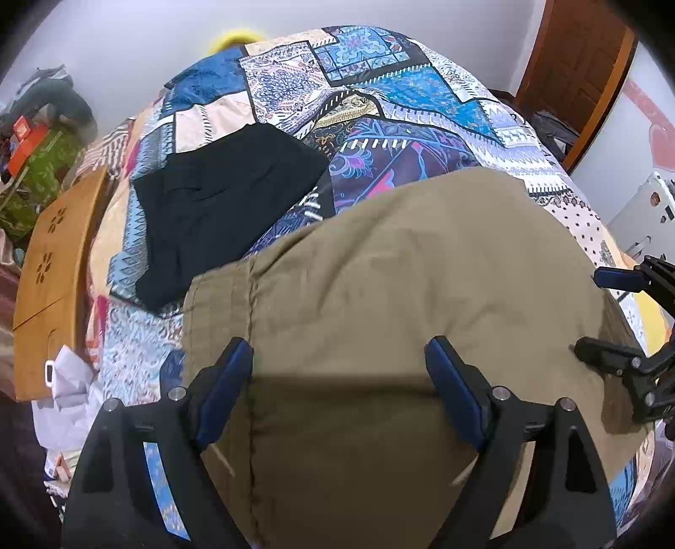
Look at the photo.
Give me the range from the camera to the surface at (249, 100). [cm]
Close to 40.8 centimetres.
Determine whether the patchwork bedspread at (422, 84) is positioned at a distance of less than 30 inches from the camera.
yes
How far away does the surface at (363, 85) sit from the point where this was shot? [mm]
It's roughly 440 millimetres from the lens.
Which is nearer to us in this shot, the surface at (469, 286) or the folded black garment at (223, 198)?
the surface at (469, 286)
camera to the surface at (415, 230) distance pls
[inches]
Maybe 6.5 inches.
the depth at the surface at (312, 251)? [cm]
Around 15.1 centimetres.
